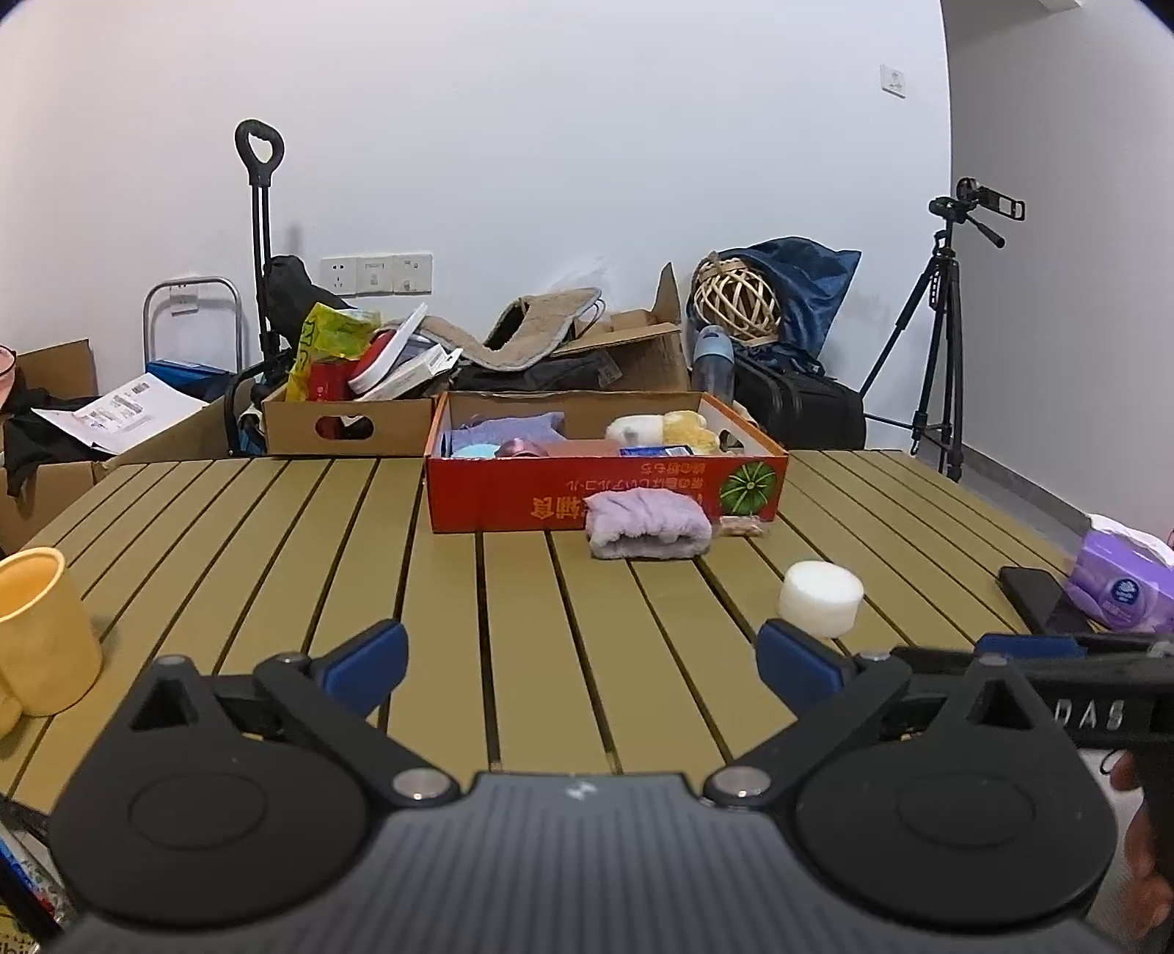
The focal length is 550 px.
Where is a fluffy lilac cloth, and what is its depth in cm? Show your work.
Position in the image: (658, 525)
Opposite edges: (585, 523), (709, 523)
Apparent size = 709 - 585 = 124 px
Physical size ≈ 10.3 cm
Distance = focal length × physical size / apparent size = 550 × 10.3 / 124 = 45.7 cm
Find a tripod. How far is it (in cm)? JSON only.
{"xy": [939, 279], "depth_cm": 98.5}
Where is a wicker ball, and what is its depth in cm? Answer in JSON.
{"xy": [731, 296], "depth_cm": 108.3}
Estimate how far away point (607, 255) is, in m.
1.15
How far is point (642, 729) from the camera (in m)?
0.28
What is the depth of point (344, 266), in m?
1.07
